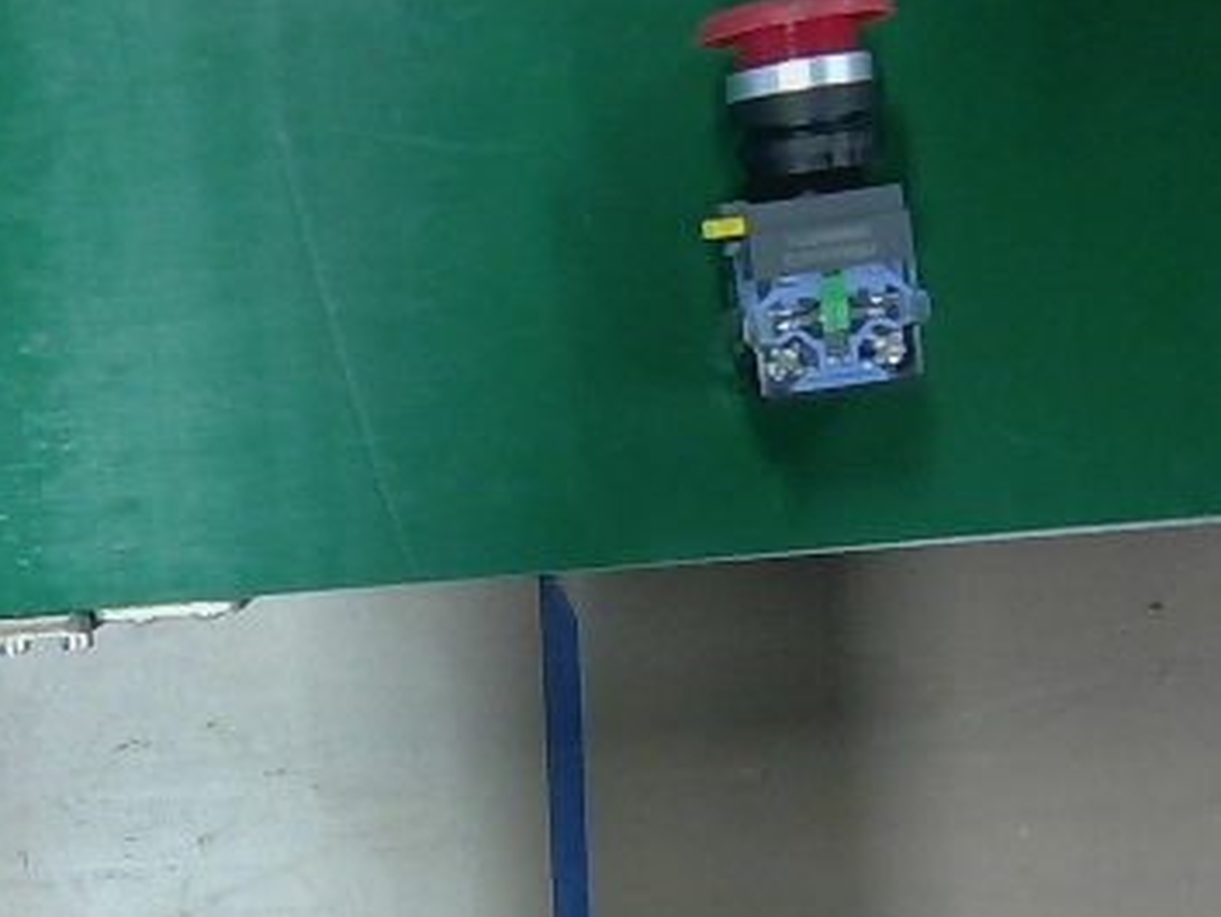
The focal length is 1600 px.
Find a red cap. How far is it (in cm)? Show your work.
Pixel: (790, 25)
Endpoints: (700, 42), (894, 9)
Span in the image = sqrt((894 - 700)^2 + (42 - 9)^2) = 197 px
True span: about 4.0 cm
Depth = focal length * true span / span in the image = 1600 * 4.0 / 197 = 32.5 cm
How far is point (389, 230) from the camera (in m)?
0.346
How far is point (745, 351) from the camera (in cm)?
33.5
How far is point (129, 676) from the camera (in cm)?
43.4
